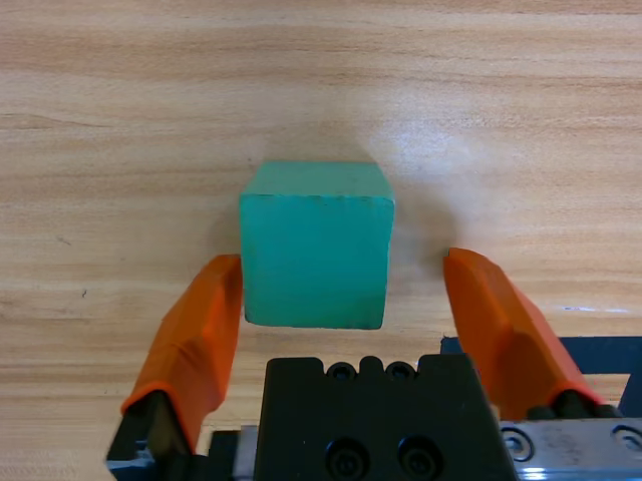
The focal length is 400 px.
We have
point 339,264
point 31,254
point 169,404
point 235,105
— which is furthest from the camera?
point 31,254

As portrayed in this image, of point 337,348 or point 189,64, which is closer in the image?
point 189,64

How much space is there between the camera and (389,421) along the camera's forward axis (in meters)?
0.068

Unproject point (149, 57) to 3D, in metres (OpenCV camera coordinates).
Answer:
(-0.054, -0.060, 0.125)

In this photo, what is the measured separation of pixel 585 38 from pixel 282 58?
93 mm

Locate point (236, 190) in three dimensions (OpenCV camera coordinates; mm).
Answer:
(-30, -19, 142)

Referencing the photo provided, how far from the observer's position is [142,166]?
140mm

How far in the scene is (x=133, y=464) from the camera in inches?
2.80

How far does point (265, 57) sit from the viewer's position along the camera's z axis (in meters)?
0.124

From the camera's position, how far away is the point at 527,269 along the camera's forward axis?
0.151 metres

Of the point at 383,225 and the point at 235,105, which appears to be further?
the point at 235,105

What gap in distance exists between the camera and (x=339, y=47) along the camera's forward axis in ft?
0.402

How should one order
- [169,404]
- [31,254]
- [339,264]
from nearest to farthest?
[169,404], [339,264], [31,254]

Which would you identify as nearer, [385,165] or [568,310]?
[385,165]

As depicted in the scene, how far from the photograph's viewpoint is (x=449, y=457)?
2.44 inches

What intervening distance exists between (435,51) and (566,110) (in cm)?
4.8

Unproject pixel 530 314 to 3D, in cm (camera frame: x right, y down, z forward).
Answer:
(5.3, 1.8, 9.9)

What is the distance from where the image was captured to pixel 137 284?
6.26 inches

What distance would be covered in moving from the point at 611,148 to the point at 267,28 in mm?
120

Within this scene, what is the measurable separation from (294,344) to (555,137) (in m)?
0.125

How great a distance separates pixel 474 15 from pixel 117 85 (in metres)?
0.115

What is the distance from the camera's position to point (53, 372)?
179mm

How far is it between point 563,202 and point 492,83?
5.1cm
